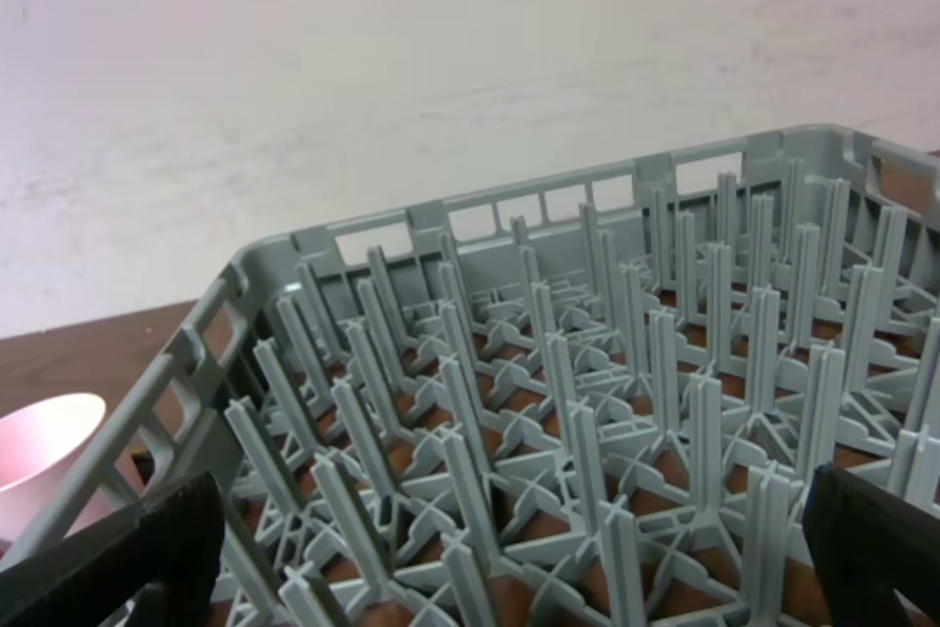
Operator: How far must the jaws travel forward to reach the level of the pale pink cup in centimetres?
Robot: 17.7
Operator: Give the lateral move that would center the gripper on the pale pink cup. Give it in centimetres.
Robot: left 27.7
